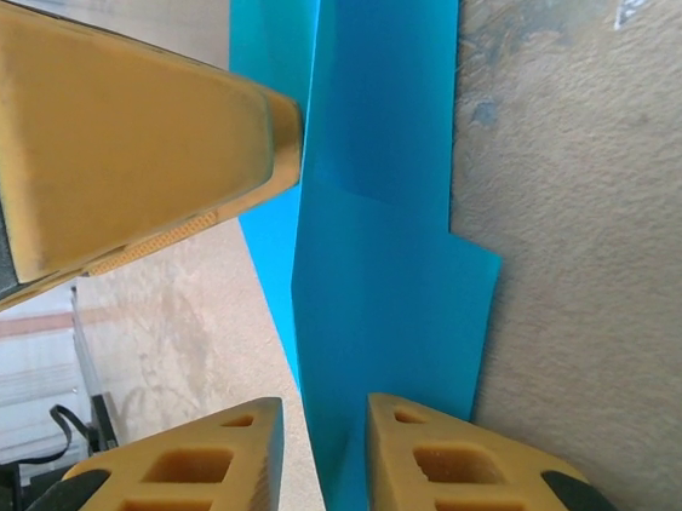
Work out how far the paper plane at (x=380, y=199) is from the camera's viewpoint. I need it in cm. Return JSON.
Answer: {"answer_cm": 8.7}
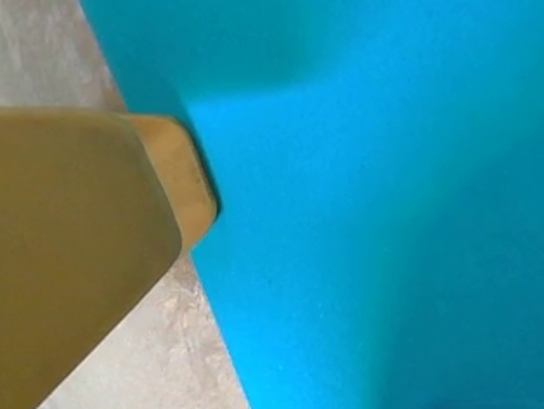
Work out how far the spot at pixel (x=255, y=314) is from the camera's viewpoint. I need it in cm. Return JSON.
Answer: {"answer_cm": 9.8}
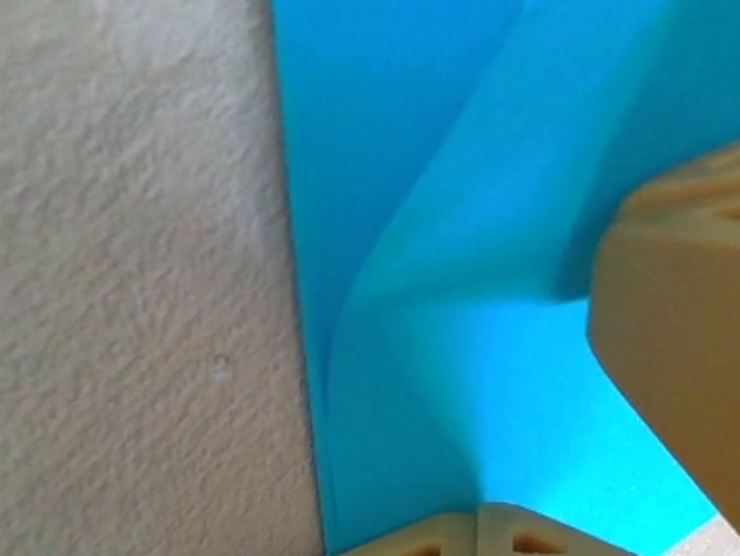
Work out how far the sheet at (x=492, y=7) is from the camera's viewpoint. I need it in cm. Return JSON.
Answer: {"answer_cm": 7.1}
